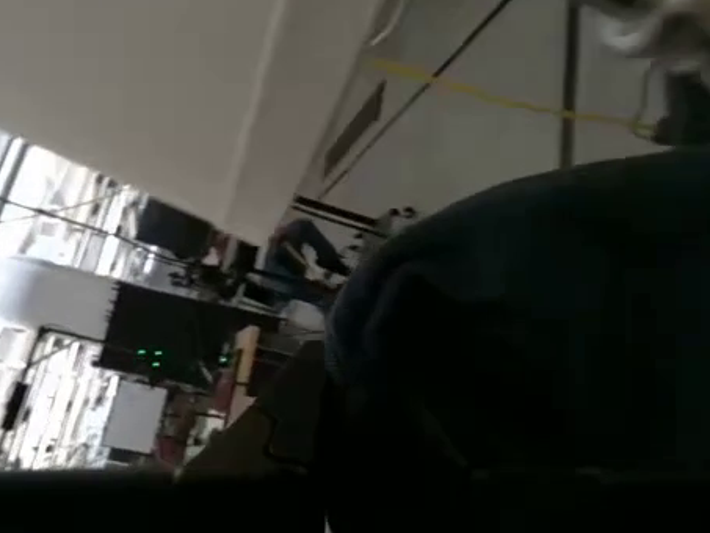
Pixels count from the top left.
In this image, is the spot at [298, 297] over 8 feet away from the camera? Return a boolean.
True
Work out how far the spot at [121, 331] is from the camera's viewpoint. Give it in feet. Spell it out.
Ten feet.
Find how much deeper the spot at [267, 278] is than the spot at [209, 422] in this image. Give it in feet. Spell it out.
Two feet.
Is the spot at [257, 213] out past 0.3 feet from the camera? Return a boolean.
True
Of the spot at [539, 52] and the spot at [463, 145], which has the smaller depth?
The spot at [539, 52].
